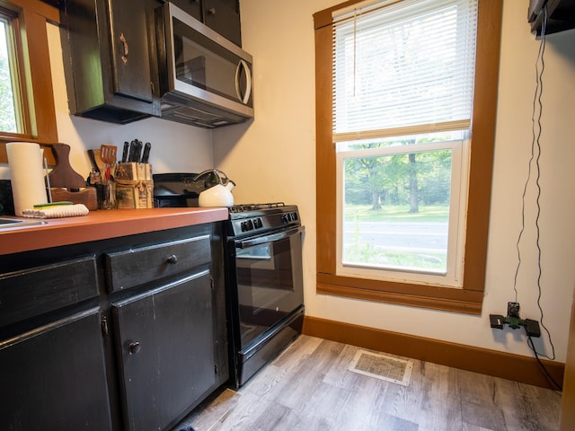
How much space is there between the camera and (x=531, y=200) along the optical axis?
1.29 metres

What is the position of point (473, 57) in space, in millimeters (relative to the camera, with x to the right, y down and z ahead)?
(927, -792, 1323)

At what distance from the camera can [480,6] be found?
1.28 m

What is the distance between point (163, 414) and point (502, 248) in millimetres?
1708

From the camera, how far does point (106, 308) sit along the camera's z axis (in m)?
0.83

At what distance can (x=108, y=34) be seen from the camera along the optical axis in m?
1.15

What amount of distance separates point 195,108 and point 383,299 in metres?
1.63

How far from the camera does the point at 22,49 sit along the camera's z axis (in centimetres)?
120

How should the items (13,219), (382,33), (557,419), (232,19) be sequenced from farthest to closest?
(232,19) → (382,33) → (557,419) → (13,219)

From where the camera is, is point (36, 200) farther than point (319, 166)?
No

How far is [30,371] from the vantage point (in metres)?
0.66

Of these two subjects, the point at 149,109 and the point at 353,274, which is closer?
the point at 149,109

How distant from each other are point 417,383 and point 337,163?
1.29m

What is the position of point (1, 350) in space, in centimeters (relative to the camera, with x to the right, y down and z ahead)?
(-66, 31, 61)

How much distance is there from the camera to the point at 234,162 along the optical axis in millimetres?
2057

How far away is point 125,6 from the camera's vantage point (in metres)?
1.19

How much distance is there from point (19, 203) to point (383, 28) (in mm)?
1962

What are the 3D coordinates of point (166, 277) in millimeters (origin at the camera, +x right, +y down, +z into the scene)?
(-459, 237, 1006)

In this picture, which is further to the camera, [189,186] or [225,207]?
[189,186]

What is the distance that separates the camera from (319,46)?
1652mm

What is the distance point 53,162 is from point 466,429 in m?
2.18

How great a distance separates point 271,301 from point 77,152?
50.8 inches

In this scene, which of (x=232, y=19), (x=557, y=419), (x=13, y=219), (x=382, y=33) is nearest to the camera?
(x=13, y=219)
